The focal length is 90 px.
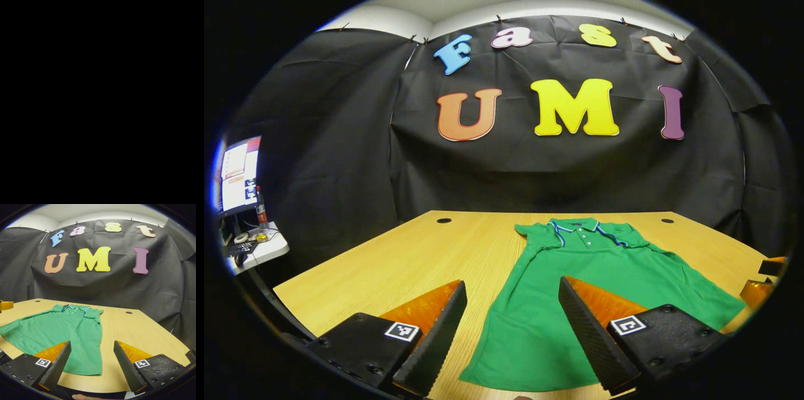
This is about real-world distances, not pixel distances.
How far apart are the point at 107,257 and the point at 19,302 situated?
1.010 metres

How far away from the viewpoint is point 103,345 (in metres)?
0.253

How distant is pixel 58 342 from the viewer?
0.233m

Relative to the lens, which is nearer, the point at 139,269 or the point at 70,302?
the point at 139,269

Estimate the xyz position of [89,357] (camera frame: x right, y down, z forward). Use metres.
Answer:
(-0.020, 0.164, 0.186)

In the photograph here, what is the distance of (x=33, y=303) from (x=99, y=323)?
646mm

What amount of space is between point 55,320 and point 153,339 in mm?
467

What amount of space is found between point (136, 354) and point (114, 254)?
2.829 ft

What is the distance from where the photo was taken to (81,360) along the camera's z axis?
0.168 m

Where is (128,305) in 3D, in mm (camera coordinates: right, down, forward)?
(286, 38, 794)

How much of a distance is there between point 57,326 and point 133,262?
80.3 centimetres

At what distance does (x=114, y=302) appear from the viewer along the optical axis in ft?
2.673

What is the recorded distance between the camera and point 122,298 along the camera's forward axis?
789 mm

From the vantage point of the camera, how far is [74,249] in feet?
2.632

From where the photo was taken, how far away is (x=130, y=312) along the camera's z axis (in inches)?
26.39

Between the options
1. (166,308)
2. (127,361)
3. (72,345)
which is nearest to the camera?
(127,361)

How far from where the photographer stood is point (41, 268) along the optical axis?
85.6 centimetres

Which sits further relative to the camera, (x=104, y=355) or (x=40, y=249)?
(x=40, y=249)

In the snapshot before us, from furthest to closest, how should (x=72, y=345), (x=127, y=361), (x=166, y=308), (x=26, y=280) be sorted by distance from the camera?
(x=26, y=280), (x=166, y=308), (x=72, y=345), (x=127, y=361)

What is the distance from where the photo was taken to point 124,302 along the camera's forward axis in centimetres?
79.3

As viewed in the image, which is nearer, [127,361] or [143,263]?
[127,361]

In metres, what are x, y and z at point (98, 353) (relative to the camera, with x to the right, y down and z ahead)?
(0.004, 0.163, 0.203)

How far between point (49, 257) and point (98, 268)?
0.687 m
